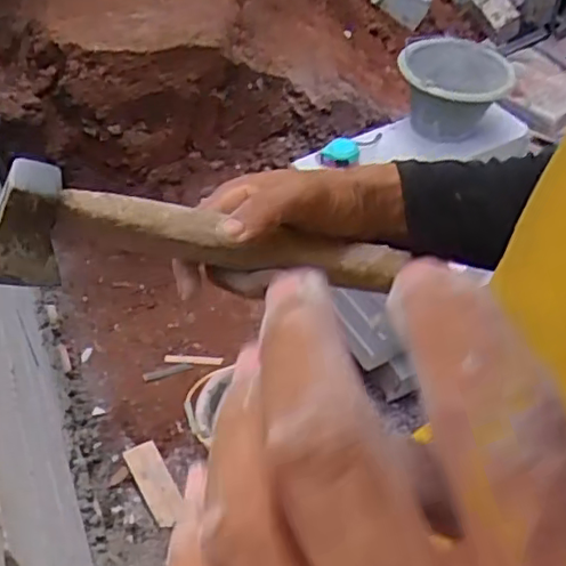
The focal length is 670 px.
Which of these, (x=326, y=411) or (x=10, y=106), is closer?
(x=326, y=411)

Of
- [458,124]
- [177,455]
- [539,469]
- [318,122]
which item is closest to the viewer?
[539,469]

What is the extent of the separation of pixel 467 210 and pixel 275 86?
5.929 feet

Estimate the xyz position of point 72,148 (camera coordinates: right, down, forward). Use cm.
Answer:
(-61.2, -39.0, 189.7)

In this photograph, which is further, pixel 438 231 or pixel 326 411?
pixel 438 231

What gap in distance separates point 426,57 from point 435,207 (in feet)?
4.48

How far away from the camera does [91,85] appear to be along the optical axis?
1.83 meters

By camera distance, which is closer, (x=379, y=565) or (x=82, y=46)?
(x=379, y=565)

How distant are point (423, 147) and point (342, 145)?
239 mm

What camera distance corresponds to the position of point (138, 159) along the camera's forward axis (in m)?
1.93

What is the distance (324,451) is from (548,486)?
35 mm

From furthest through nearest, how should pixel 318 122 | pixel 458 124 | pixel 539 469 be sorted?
pixel 318 122 > pixel 458 124 > pixel 539 469

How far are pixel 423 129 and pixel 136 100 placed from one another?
2.582 ft

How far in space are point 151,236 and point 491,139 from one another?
5.080 ft

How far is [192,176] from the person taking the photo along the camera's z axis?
2072 mm

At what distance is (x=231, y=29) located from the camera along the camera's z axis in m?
2.26

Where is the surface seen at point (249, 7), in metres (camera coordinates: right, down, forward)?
(-0.125, -1.002, 2.436)

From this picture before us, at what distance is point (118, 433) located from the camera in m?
1.59

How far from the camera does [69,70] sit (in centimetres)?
183.9

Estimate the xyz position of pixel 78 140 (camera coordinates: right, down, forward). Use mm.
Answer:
(-589, -409, 1879)

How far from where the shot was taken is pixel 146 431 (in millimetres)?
1624

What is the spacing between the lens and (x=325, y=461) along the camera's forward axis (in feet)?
0.39

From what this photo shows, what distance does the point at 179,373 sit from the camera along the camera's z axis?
174.2cm
